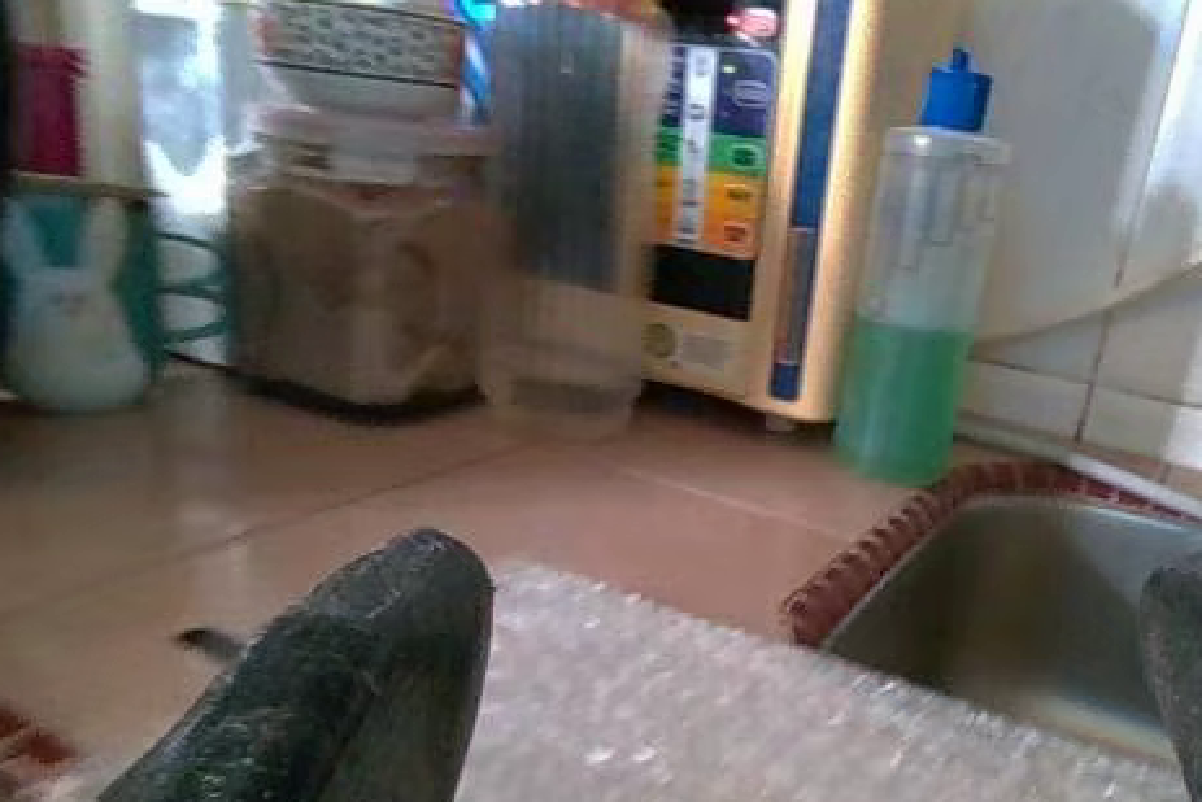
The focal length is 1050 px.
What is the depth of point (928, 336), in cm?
51.9
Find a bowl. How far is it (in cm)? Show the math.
Pixel: (336, 55)
Endpoints: (254, 46), (461, 69)
Size in pixels = sqrt((461 - 254)^2 + (69 - 46)^2) = 208 px
True size: about 9.5 cm
Distance = focal length * true size / size in pixels = 1050 * 9.5 / 208 = 48.0 cm
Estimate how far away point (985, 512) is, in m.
0.589
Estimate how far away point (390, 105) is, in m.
0.505
